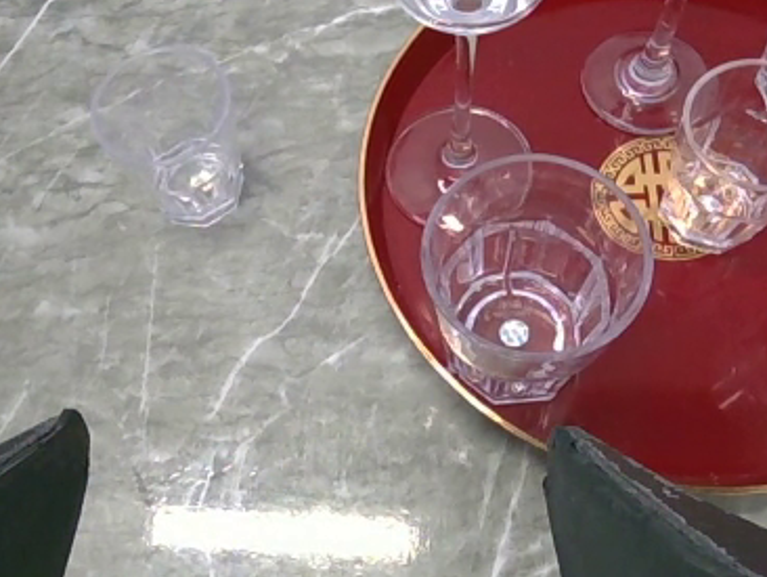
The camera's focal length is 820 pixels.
Is the tool tip left of the gold sign? yes
In which lateral direction, left or right, does the red tray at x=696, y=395 sit relative to the gripper? right
Estimate depth: the red tray. about 0.367 meters
Along the line the hand is pointing, how far ahead of the fingertips does the gold sign lie? about 0.251 meters
